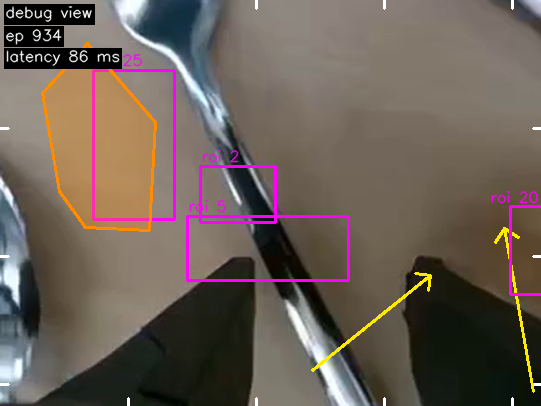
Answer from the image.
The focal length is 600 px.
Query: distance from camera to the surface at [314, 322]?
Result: About 0.114m
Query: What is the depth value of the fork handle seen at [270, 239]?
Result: About 0.111m
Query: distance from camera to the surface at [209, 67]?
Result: About 0.106m
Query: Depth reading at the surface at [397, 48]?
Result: About 0.102m
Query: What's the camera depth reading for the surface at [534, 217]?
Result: About 0.107m
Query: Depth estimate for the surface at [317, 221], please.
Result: About 0.113m
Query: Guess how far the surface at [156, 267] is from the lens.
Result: About 0.121m
